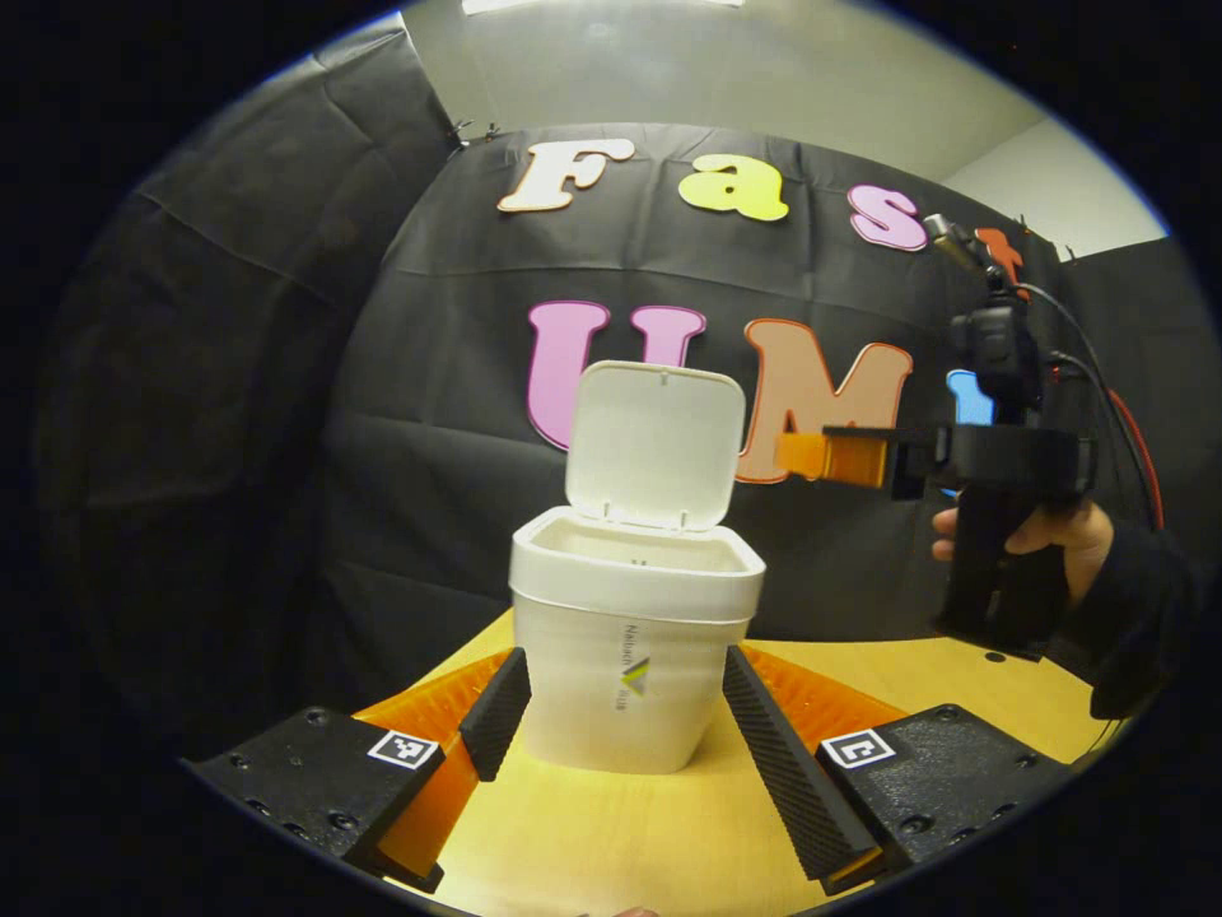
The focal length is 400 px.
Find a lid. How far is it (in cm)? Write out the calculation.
Pixel: (656, 443)
Edge pixels: (571, 433), (737, 457)
Span in pixels = √((737 − 571)² + (457 − 433)²) = 168 px
Actual span ≈ 18.8 cm
Distance from the camera = focal length × actual span / span in pixels = 400 × 18.8 / 168 = 44.8 cm
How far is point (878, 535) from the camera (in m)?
0.633
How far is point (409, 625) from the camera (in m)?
0.705
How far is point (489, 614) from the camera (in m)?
0.718
